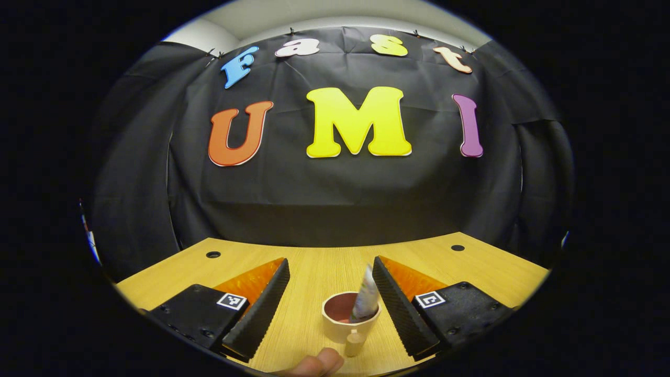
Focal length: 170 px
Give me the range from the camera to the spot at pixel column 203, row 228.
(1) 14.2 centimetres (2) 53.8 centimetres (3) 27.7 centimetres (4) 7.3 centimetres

(2) 53.8 centimetres

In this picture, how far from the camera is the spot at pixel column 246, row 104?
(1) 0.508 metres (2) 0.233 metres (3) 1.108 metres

(1) 0.508 metres

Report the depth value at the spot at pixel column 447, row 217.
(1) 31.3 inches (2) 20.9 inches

(2) 20.9 inches

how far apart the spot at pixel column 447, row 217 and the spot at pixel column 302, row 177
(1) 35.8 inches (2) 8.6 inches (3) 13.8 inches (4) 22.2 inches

(4) 22.2 inches

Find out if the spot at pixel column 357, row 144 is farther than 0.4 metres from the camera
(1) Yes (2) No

(1) Yes

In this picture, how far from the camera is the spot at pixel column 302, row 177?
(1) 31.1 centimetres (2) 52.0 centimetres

(2) 52.0 centimetres

